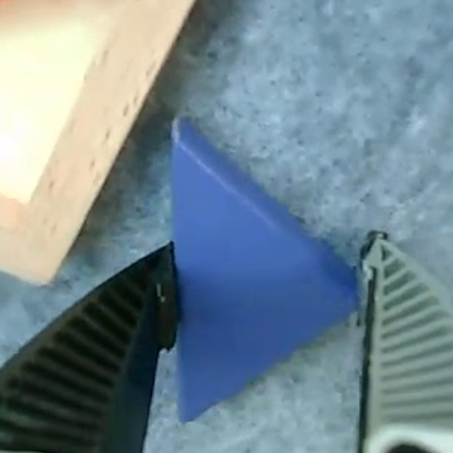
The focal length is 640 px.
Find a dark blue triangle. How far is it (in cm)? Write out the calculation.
Pixel: (262, 286)
Edge pixels: (177, 270), (346, 264)
Apparent size = √((346 - 177)² + (270 - 264)²) = 169 px
True size ≈ 3.1 cm
Depth = focal length × true size / apparent size = 640 × 3.1 / 169 = 11.7 cm
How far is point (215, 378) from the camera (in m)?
0.127
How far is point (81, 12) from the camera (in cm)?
9.6
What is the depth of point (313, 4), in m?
0.098
